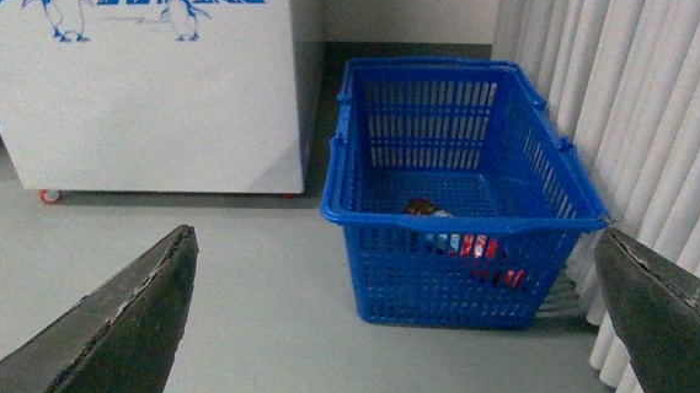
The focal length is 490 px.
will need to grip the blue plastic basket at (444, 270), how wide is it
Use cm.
Looks like 33.7cm.
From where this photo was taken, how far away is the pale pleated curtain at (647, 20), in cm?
Roughly 53.2cm.
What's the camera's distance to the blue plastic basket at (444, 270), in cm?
Roughly 66.6cm.
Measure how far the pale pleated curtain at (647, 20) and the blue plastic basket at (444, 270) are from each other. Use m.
About 0.392m.
